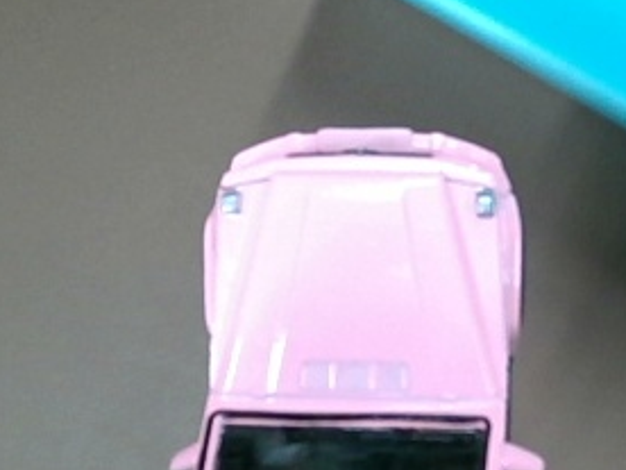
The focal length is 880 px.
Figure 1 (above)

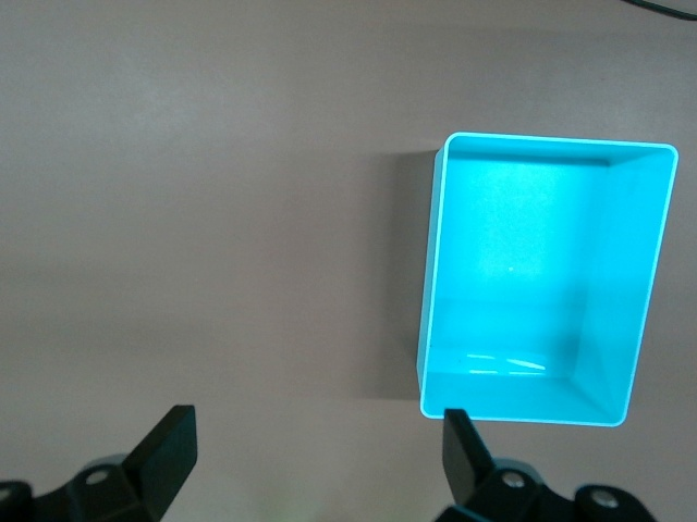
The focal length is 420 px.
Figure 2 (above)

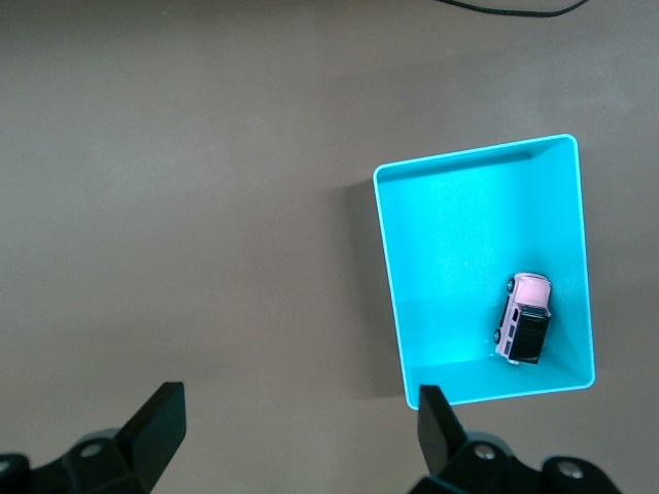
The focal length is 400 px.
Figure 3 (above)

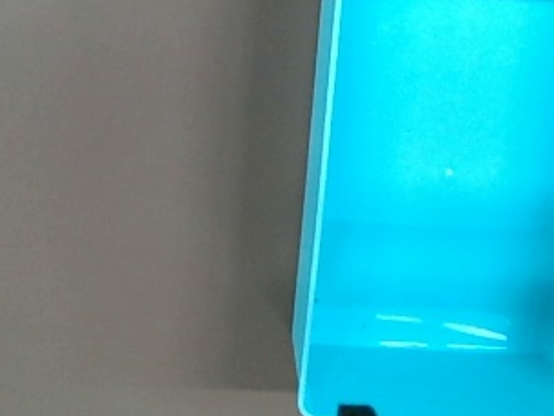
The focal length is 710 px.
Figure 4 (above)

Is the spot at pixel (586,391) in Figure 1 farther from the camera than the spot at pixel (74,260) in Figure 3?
No
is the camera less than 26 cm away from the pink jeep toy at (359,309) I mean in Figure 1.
Yes
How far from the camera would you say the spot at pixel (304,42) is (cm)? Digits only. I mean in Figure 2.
44.0
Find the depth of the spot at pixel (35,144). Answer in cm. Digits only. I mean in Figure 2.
46.7
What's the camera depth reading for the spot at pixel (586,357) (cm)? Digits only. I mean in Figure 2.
51.3
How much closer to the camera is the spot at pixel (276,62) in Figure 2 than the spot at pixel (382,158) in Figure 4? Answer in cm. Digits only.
7.6
